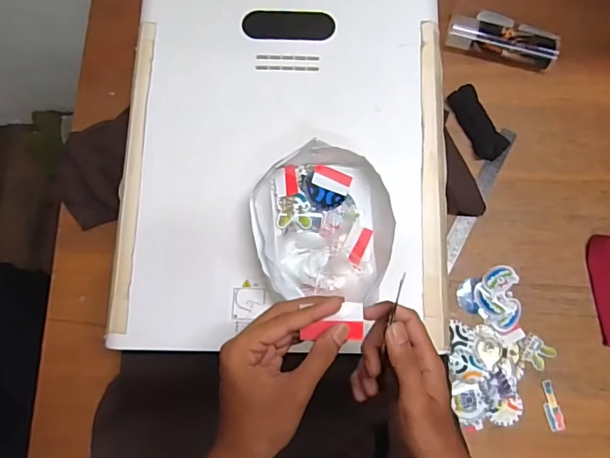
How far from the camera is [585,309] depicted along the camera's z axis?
0.710m

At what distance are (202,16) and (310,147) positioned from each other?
0.253m

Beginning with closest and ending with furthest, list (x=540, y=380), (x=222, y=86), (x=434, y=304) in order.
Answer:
(x=434, y=304)
(x=222, y=86)
(x=540, y=380)

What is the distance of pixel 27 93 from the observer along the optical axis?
1.694 meters

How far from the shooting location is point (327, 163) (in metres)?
0.579

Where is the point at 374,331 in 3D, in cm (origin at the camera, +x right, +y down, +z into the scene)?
(6.3, 9.3, 42.1)

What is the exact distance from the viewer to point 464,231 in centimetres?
73.6

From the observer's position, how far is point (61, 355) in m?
0.706

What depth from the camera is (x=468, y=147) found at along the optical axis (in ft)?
2.511

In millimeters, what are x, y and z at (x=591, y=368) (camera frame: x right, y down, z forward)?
(434, 211, 691)

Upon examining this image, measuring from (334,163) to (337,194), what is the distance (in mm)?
41

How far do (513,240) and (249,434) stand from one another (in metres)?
0.543

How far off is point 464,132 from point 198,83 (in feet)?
1.423

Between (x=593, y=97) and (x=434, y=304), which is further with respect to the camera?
(x=593, y=97)

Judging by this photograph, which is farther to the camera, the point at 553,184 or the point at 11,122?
the point at 11,122

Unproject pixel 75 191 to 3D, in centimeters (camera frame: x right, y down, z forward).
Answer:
(-35.4, -5.8, 74.1)

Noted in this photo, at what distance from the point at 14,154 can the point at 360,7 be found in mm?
1477

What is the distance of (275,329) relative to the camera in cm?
37.0

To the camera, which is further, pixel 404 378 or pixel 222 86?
pixel 222 86

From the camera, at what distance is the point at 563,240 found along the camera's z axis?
729 mm

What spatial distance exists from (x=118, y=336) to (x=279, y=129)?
0.316 meters

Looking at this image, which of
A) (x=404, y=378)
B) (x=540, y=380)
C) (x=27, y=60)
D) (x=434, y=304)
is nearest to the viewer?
(x=404, y=378)

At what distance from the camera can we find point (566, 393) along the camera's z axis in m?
0.685
